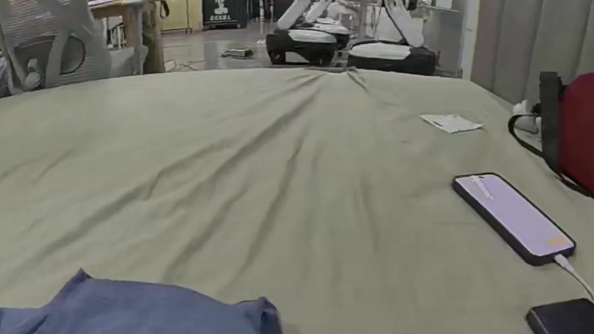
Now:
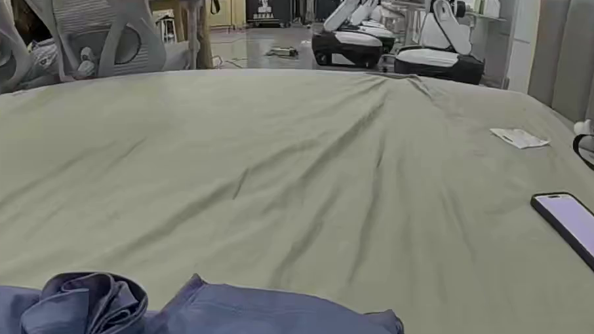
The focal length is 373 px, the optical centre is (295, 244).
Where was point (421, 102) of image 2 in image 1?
[355, 94]
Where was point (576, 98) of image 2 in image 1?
[516, 80]
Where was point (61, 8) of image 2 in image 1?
[7, 21]
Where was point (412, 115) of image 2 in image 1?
[341, 107]
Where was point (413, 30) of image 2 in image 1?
[367, 25]
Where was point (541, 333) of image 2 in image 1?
[443, 317]
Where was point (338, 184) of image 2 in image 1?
[249, 179]
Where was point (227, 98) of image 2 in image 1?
[160, 102]
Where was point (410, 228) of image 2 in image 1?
[312, 218]
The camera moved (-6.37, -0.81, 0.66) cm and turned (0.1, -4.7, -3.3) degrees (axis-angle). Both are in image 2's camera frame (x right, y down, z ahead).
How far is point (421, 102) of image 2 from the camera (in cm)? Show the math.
In image 1: (355, 94)
Lens distortion: too large to triangulate
Estimated depth ≈ 73.6 cm
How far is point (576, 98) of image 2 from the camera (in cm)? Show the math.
In image 1: (516, 80)
Lens distortion: too large to triangulate
Estimated depth ≈ 69.3 cm
